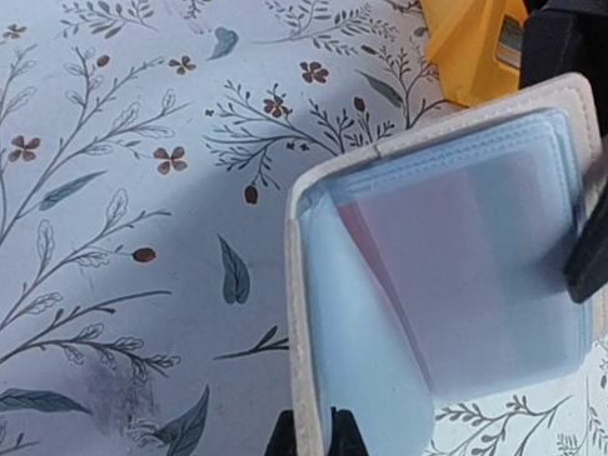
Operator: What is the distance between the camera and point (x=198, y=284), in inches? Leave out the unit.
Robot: 5.8
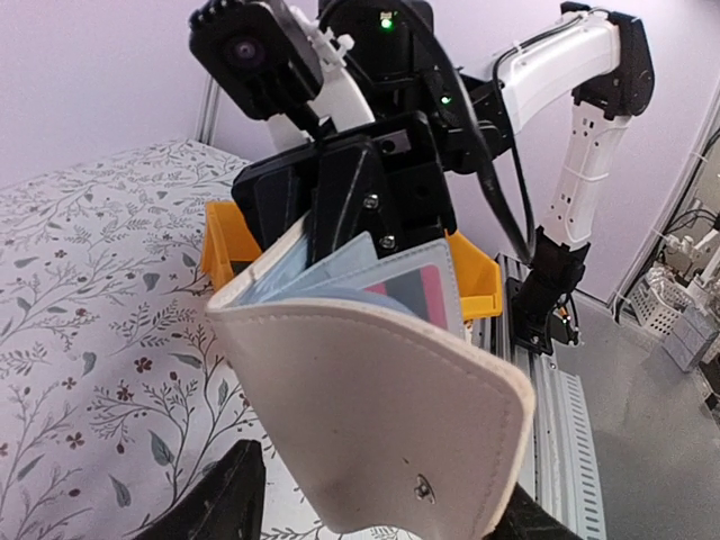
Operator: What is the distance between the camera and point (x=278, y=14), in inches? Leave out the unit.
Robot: 4.3
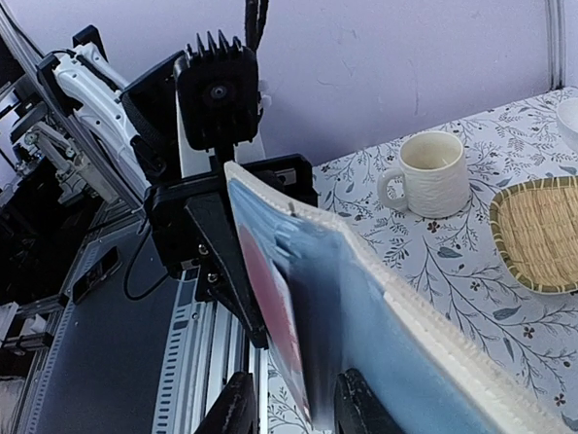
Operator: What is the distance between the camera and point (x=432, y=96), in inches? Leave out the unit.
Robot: 23.6
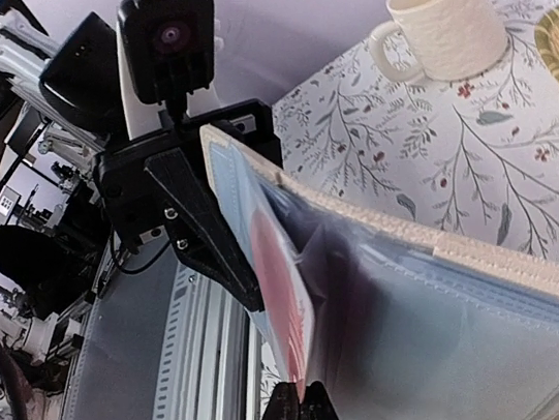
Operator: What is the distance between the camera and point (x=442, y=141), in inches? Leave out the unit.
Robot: 10.6
